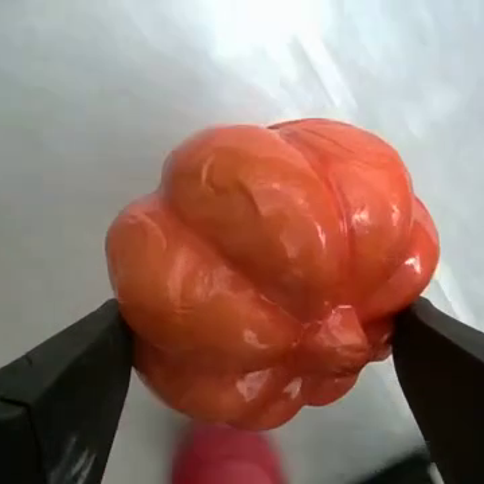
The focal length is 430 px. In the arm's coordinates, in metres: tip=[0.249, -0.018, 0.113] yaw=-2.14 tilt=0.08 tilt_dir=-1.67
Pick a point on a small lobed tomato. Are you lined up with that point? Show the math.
Small lobed tomato: at (272, 269)
Going straight down, the gripper lands at: (261, 319)
Gap right in the picture ≈ -0.002 m
Gap up in the picture ≈ 0.022 m
Picture right, in the arm's axes = (cos(yaw), sin(yaw)) = (cos(-2.14), sin(-2.14)) = (-0.539, -0.842)
Picture up, in the arm's axes = (-sin(yaw), cos(yaw)) = (0.842, -0.539)
Move = gap right × picture right + gap up × picture up = -0.002 × (-0.539, -0.842) + 0.022 × (0.842, -0.539) = (0.020, -0.010) m
Goal = tip + move = (0.249, -0.018) + (0.020, -0.010) = (0.269, -0.028) m
Distance to move = √(0.020² + (-0.010)²) = 0.022 m
Lined up (within 0.02 m)? 0.022 ≥ 0.02, so no
